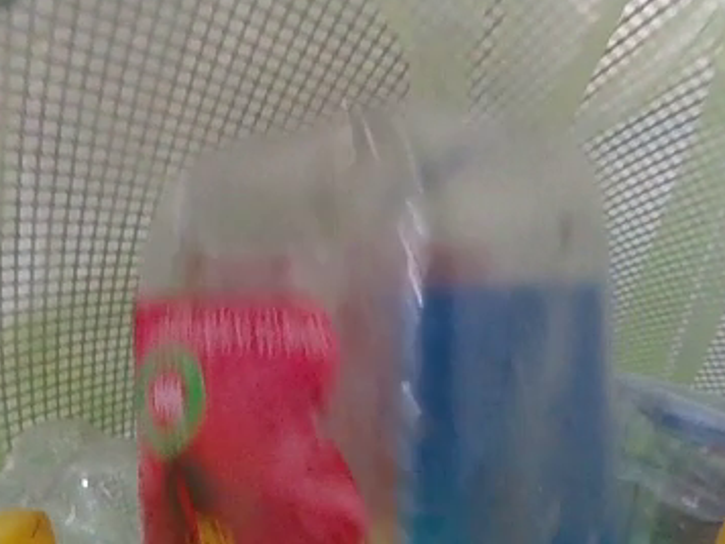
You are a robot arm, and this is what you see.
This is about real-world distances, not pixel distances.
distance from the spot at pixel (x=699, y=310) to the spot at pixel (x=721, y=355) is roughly 1.7 cm
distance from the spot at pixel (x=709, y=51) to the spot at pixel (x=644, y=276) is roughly 6.8 cm
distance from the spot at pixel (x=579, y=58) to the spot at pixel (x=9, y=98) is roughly 10.7 cm
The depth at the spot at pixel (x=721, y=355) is 21.2 cm.
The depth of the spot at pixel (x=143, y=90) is 14.3 cm.
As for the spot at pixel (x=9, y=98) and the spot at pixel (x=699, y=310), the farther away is the spot at pixel (x=699, y=310).
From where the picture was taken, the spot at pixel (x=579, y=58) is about 16.1 cm away.
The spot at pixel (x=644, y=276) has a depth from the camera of 20.5 cm.
